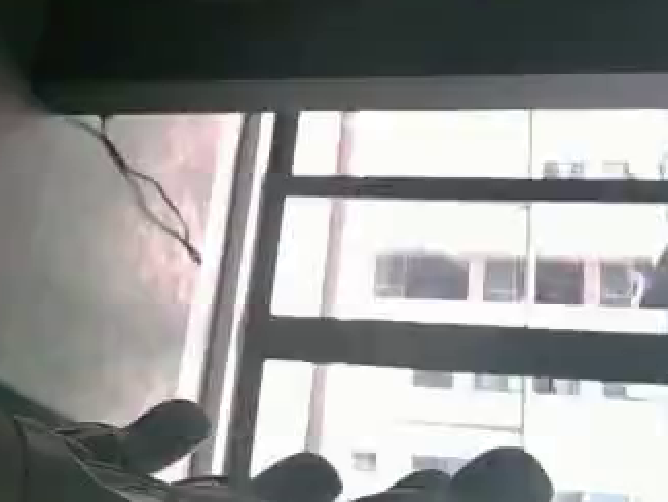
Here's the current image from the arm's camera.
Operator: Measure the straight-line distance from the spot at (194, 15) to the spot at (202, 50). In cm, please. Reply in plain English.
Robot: About 2.4cm.
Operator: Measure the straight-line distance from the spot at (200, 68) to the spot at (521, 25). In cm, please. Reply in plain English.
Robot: About 16.4cm.
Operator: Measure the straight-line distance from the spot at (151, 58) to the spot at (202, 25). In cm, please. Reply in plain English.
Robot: About 3.3cm.
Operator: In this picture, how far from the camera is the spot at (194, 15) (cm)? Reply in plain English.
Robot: Depth: 47.6cm.
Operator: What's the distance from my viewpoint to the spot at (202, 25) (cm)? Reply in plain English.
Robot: 47.2cm from the camera.
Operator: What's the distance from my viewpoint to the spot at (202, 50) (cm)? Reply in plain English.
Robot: The spot at (202, 50) sits about 46.7cm away.
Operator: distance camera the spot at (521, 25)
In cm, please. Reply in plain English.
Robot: Looks like 43.1cm.
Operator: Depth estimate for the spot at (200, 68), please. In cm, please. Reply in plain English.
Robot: 46.4cm, roughly.
